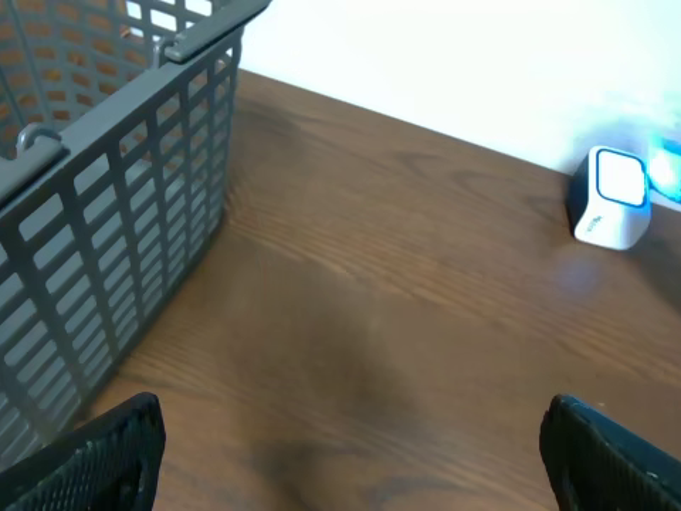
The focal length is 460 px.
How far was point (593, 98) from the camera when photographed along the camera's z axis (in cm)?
63.8

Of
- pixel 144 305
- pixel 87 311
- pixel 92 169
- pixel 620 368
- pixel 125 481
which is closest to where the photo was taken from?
pixel 125 481

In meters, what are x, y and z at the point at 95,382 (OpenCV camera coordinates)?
(-0.196, 0.102, 0.370)

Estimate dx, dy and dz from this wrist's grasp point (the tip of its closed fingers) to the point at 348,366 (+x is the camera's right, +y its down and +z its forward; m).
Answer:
(0.007, 0.077, 0.363)

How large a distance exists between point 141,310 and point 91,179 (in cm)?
15.9

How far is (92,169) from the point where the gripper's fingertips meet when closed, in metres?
0.233

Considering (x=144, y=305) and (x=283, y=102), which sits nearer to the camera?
(x=144, y=305)

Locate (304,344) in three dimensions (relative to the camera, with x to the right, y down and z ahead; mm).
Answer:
(-36, 90, 467)

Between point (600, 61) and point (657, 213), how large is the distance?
0.265 metres

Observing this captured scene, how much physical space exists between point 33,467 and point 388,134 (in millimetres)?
701

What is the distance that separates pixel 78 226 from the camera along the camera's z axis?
251mm

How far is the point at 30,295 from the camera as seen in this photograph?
0.237 metres

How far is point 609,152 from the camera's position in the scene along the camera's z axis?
62.8 cm

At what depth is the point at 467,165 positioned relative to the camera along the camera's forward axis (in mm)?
702

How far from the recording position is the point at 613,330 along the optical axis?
21.33 inches

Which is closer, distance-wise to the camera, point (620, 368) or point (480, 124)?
point (620, 368)

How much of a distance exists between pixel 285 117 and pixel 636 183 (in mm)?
504

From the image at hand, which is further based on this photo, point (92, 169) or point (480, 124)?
point (480, 124)

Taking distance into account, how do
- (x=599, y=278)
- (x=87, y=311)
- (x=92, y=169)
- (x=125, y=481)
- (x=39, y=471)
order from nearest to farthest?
(x=39, y=471)
(x=125, y=481)
(x=92, y=169)
(x=87, y=311)
(x=599, y=278)

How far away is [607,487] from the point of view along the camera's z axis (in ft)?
0.233

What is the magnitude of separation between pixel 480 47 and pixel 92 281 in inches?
22.80

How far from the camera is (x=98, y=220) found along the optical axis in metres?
0.265

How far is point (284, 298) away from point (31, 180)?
326 mm

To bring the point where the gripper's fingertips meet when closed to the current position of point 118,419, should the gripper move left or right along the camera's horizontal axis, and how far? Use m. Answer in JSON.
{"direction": "left", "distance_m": 0.041}

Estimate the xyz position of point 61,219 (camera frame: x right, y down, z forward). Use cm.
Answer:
(-14.2, -1.8, 23.5)

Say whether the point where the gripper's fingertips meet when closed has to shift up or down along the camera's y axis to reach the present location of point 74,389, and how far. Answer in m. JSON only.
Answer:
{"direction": "down", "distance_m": 0.063}

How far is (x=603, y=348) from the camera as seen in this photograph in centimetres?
52.3
